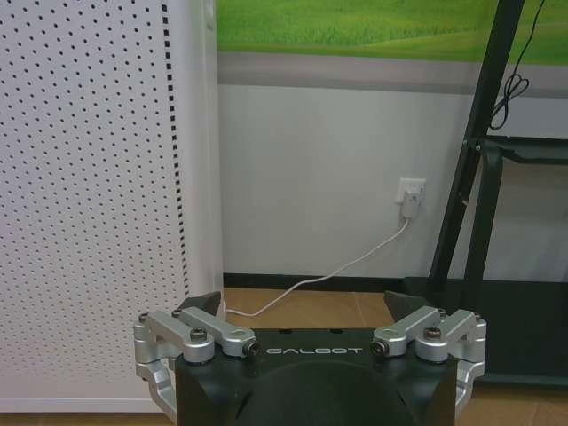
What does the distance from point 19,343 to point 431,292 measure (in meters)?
1.089

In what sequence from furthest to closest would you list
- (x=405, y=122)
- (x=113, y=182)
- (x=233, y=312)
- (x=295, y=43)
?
1. (x=233, y=312)
2. (x=405, y=122)
3. (x=295, y=43)
4. (x=113, y=182)

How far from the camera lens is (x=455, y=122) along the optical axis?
102.8 cm

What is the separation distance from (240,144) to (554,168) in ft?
3.236

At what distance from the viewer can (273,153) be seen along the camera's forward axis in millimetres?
1064

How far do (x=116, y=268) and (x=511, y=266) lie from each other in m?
1.278

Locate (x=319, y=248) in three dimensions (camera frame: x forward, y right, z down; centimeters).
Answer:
(120.3, 11.6, 10.2)

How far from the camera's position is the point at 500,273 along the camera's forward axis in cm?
125.5

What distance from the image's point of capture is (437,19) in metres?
0.916

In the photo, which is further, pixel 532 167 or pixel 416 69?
pixel 532 167

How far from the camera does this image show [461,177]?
0.976 m

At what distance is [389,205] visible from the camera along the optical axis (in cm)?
113.8

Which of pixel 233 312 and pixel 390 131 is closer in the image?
pixel 390 131

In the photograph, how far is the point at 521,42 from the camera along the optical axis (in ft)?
3.085

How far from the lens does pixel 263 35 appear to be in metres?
0.929

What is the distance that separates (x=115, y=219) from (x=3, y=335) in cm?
34.7

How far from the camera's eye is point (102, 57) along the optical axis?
18.08 inches

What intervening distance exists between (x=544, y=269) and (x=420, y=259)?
46.1cm

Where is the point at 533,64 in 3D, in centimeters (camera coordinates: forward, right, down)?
(96.5, 68.9, -43.0)

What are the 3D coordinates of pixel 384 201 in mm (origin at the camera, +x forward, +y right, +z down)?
(1132, 319, -54)

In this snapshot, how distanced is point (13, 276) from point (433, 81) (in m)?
1.081

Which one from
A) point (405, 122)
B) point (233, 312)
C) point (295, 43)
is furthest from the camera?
point (233, 312)
